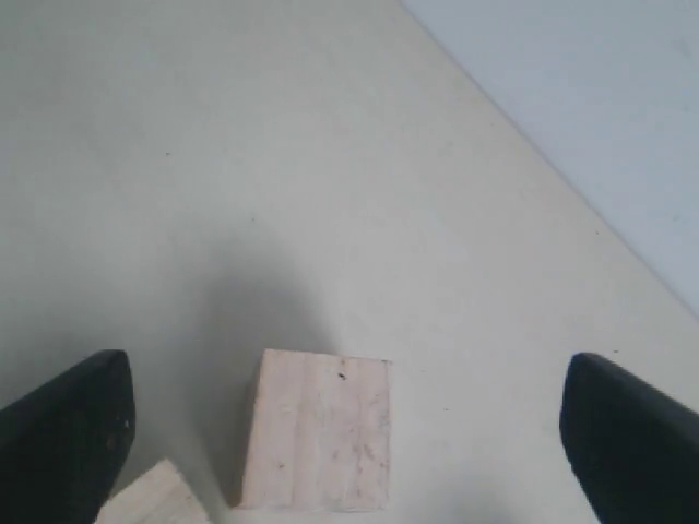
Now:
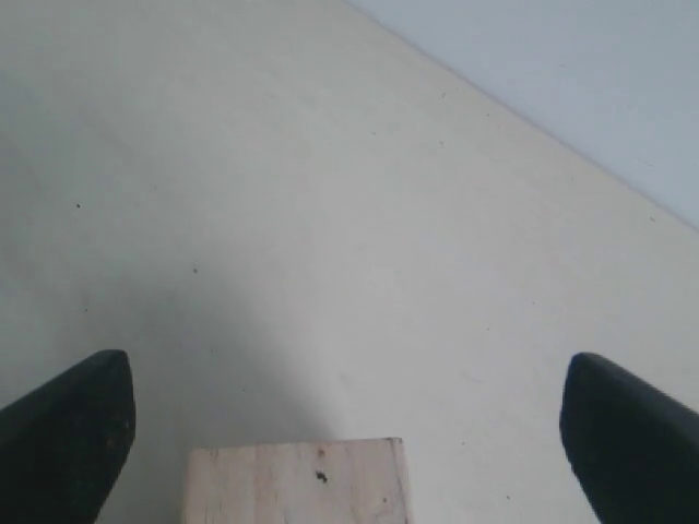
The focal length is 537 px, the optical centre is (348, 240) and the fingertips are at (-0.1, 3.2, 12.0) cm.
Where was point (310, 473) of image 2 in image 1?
[335, 373]
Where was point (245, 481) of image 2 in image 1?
[297, 372]
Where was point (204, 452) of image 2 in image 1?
[273, 351]
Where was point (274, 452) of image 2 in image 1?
[315, 357]
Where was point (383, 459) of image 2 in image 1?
[379, 372]
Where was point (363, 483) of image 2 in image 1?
[365, 383]
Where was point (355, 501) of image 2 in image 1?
[359, 393]
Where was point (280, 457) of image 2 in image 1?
[318, 361]
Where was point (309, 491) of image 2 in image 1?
[334, 384]
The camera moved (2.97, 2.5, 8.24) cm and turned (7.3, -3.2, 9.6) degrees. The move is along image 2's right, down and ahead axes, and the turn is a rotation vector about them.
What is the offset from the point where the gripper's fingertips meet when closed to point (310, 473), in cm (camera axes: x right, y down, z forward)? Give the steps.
Match in image 1: (335, 373)
Lens distortion: small
With the camera's turn undone = (335, 373) rotated by (-7.3, 3.2, -9.6) degrees = (394, 446)
Shift in x = 394 - 310 = 84 px
Pixels from centre = 394 - 348 = 46 px
Depth = (focal length * move right - pixels from centre * move ahead) / shift = (537 * 2.97 - 46 * 8.24) / 84 = (1594.89 - 379.04) / 84 = 1215.85 / 84 = 14.5 cm
Right of the camera = (x - centre x) * depth / focal length = (310 - 348) * 14.5 / 537 = -1.0 cm
Down from the camera = (y - centre y) * depth / focal length = (473 - 240) * 14.5 / 537 = 6.3 cm
From the fingertips = (right, down, depth) - fingertips = (-1.0, 6.3, 14.5) - (-0.1, 3.2, 12.0) = (-0.9, 3.1, 2.5) cm
Would the fingertips close on that exact spot? no
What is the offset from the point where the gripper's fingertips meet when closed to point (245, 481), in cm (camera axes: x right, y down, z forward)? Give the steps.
Match in image 1: (297, 372)
Lens distortion: small
With the camera's turn undone = (297, 372) rotated by (-7.3, 3.2, -9.6) degrees = (355, 451)
Shift in x = 355 - 245 = 110 px
Pixels from centre = 355 - 348 = 7 px
Depth = (focal length * move right - pixels from centre * move ahead) / shift = (537 * 2.97 - 7 * 8.24) / 110 = (1594.89 - 57.68) / 110 = 1537.21 / 110 = 14.0 cm
Right of the camera = (x - centre x) * depth / focal length = (245 - 348) * 14.0 / 537 = -2.7 cm
Down from the camera = (y - centre y) * depth / focal length = (481 - 240) * 14.0 / 537 = 6.3 cm
From the fingertips = (right, down, depth) - fingertips = (-2.7, 6.3, 14.0) - (-0.1, 3.2, 12.0) = (-2.6, 3.1, 2.0) cm
Would the fingertips close on that exact spot? no
